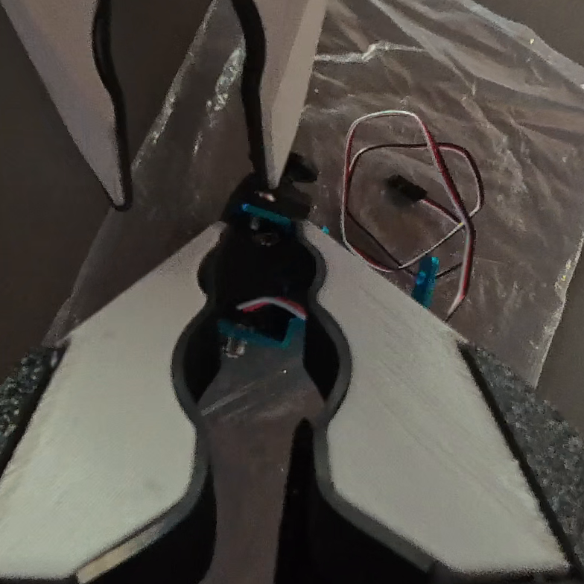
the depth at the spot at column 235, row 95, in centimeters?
Roughly 21.6 centimeters.
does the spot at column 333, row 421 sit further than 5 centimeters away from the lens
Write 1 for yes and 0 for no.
1
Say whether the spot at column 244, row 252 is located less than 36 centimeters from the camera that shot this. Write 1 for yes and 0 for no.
1
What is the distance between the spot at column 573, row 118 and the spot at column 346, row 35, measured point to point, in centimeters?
About 10.6 centimeters, straight-line.
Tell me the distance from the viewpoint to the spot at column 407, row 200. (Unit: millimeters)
Around 232 millimeters.
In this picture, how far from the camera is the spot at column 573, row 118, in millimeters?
The depth is 260 millimeters.
